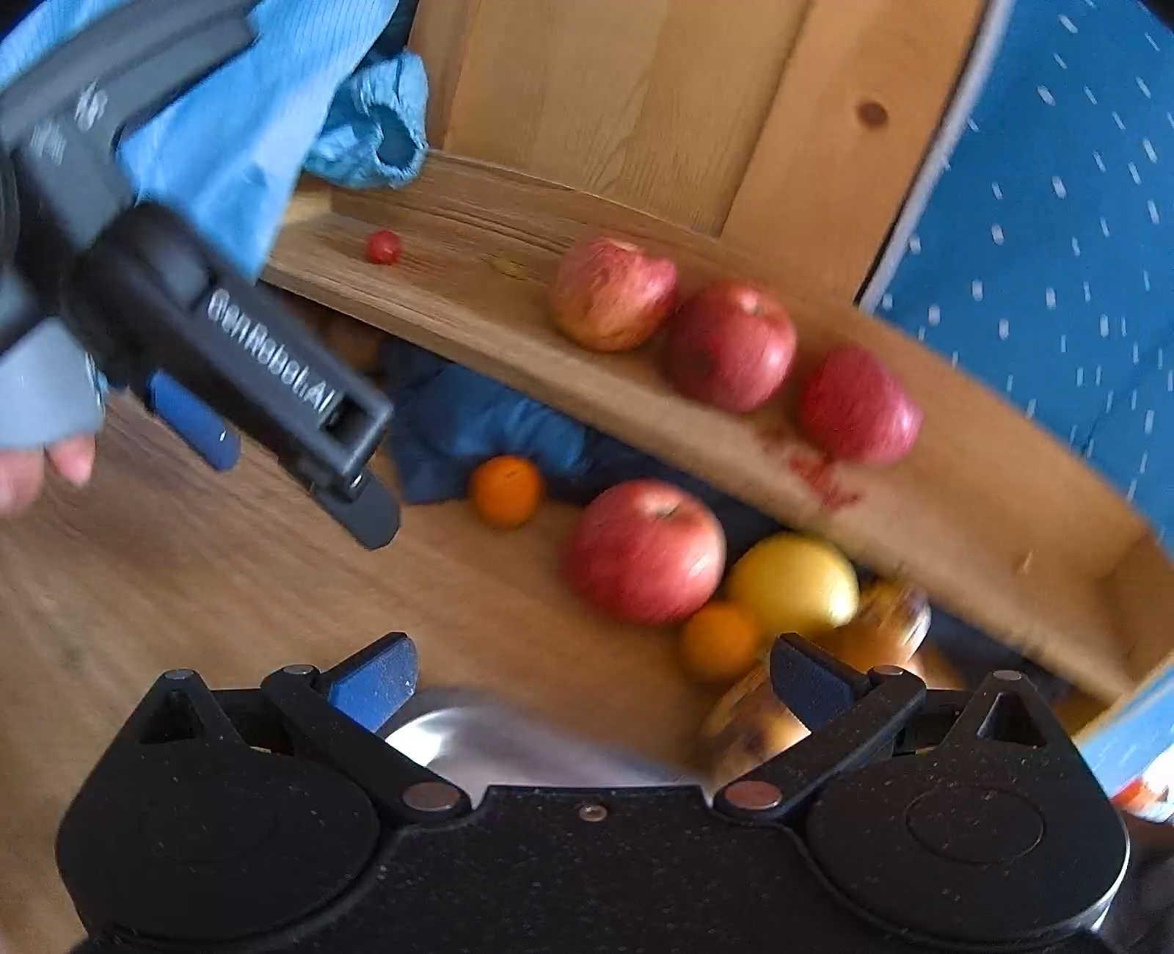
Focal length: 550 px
Determine whether the small orange is narrower than 2 cm. Yes or no? -> no
If I'm looking through this camera, how far away is the small orange? Use cm. -> It's roughly 25.9 cm from the lens.
